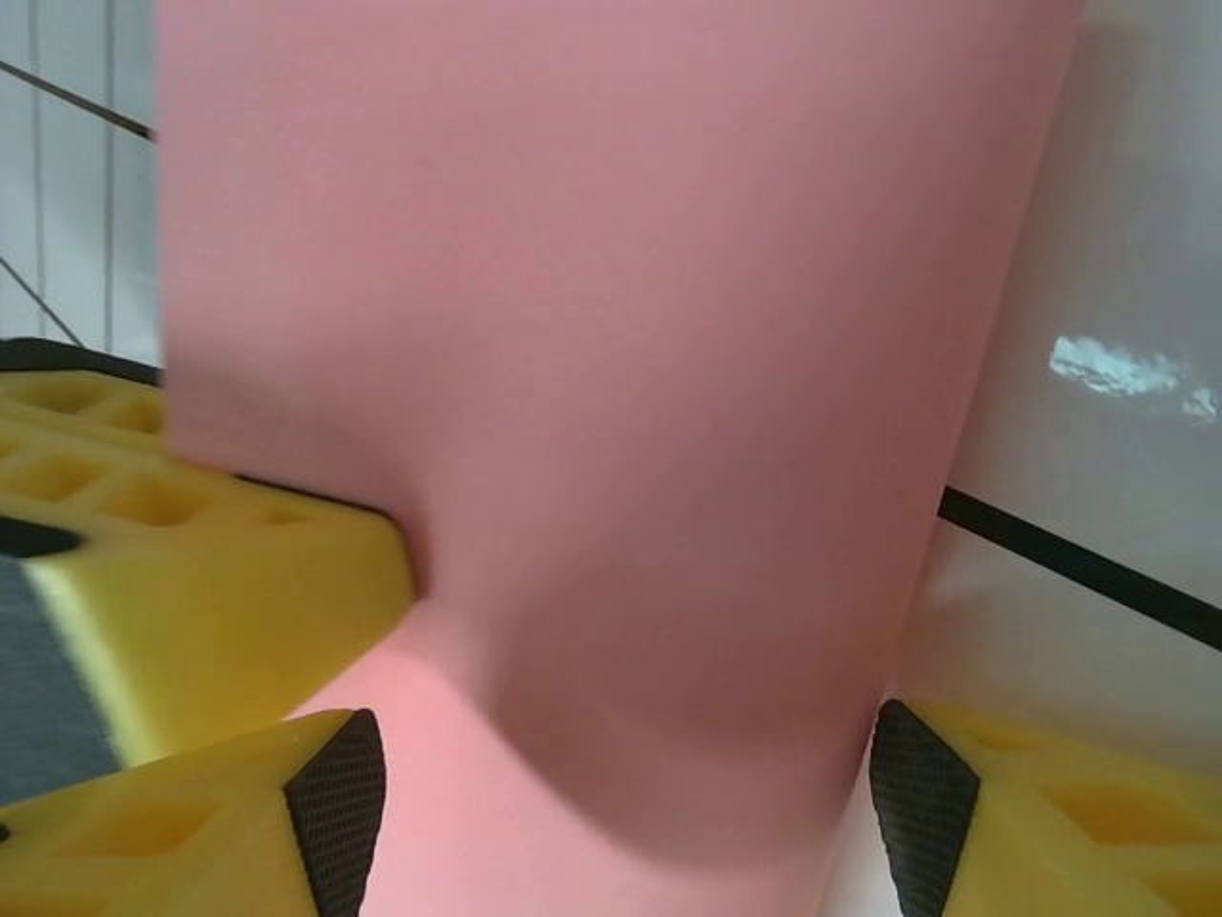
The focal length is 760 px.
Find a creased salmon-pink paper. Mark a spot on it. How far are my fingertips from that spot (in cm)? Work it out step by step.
Where the fingertips would meet: pixel (627, 745), depth ~ 9.3 cm
Creased salmon-pink paper: pixel (613, 291), depth ~ 8.3 cm
Forward = object depth - fingertip depth = 8.3 - 9.3 = -1.0 cm
Right of the fingertips ~ -0.2 cm
Down from the fingertips ~ -5.4 cm
Distance = sqrt(forward**2 + right**2 + down**2) = sqrt((-1.0)**2 + (-0.2)**2 + (-5.4)**2) = 5.5 cm
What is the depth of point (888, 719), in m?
0.09
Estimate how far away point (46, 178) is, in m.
0.34
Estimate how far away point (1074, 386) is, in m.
0.08
